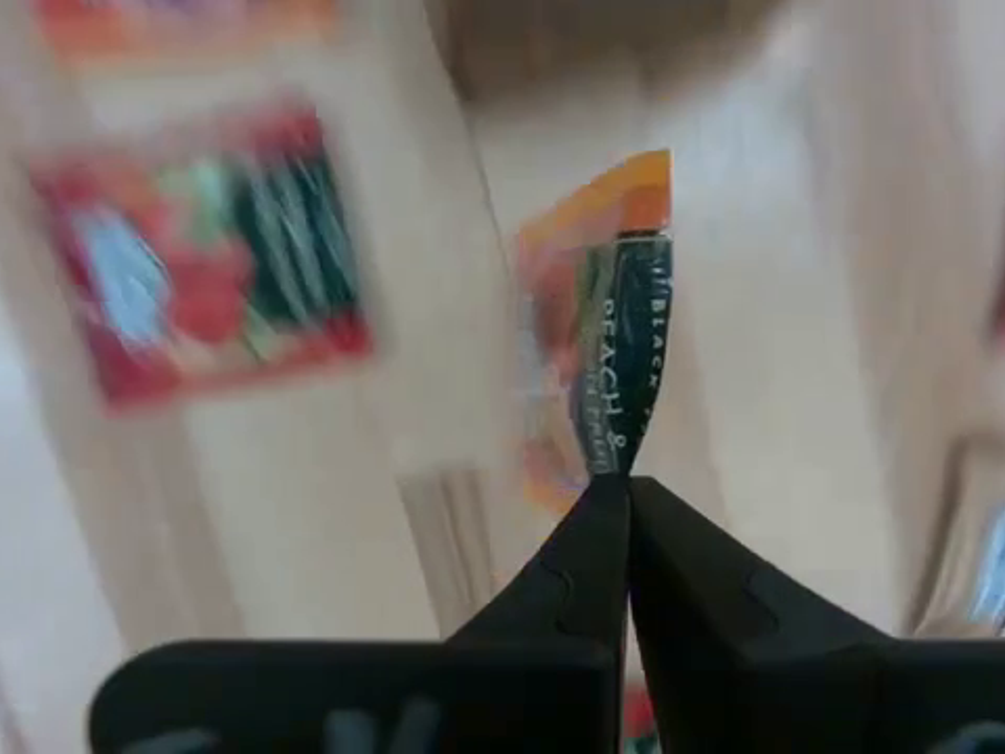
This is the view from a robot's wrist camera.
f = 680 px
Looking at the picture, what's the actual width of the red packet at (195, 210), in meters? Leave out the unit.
0.076
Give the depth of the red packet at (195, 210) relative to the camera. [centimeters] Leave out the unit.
17.7
